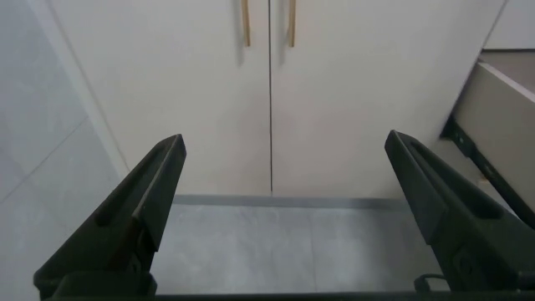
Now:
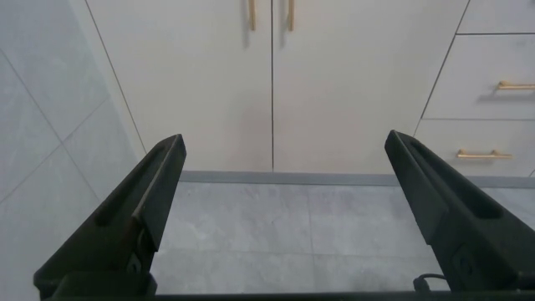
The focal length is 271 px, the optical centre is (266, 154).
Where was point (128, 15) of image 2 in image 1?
[103, 29]
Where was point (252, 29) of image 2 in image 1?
[247, 45]
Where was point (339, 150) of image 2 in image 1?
[345, 174]
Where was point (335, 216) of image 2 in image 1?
[340, 245]
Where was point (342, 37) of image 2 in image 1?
[350, 53]
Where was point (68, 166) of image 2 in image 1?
[36, 204]
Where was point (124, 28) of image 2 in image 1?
[99, 43]
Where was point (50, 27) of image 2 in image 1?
[8, 44]
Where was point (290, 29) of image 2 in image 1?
[291, 45]
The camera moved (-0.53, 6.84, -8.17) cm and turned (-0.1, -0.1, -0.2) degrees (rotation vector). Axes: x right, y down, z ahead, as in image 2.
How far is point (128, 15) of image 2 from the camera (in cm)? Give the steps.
In image 1: (103, 29)
Lens distortion: small
Without the rotation = (103, 29) rotated by (0.1, 0.1, 0.2) degrees = (104, 28)
Shift in x = 104 - 128 = -24 px
Pixels from centre = 104 - 266 = -162 px
Depth = (focal length * move right - pixels from centre * move ahead) / shift = (271 * (-0.53) - (-162) * (-8.17)) / (-24) = (-143.63 - 1323.54) / (-24) = -1467.17 / (-24) = 61.1 cm
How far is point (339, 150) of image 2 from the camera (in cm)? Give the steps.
In image 1: (345, 174)
Lens distortion: small
Without the rotation = (345, 174) rotated by (0.1, 0.1, 0.2) degrees = (345, 174)
Shift in y = 174 - 150 = 24 px
Pixels from centre = 174 - 154 = 20 px
Depth = (focal length * move down - pixels from centre * move ahead) / shift = (271 * 6.84 - 20 * (-8.17)) / 24 = (1853.64 - (-163.4)) / 24 = 2017.04 / 24 = 84.0 cm
